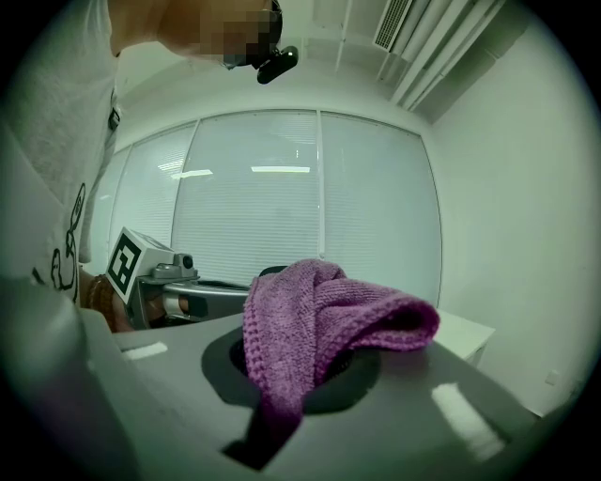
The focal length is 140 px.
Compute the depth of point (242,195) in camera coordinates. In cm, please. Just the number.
96.8
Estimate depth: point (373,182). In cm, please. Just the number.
100.3
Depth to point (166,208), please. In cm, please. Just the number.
93.6
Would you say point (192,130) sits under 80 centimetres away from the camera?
No
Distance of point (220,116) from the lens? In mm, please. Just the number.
1056
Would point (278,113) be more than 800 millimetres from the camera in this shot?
Yes
